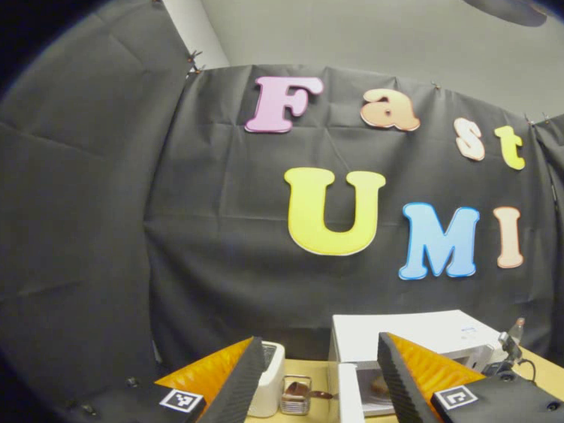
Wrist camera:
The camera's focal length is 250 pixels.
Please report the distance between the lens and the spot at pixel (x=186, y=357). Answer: 720 millimeters
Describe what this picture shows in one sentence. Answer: A gripper with two orange-and-black fingers faces a table with a white box-like appliance and other items, in front of a black backdrop with colorful letters on it.
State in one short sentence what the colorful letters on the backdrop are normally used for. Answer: They are used to spell out words on a display.
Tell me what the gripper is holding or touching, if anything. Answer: Nothing; the fingers are open.
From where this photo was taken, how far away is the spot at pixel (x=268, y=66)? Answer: 997 millimeters
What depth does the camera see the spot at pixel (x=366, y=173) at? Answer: 837 millimeters
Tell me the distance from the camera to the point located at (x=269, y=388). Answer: 391 millimeters
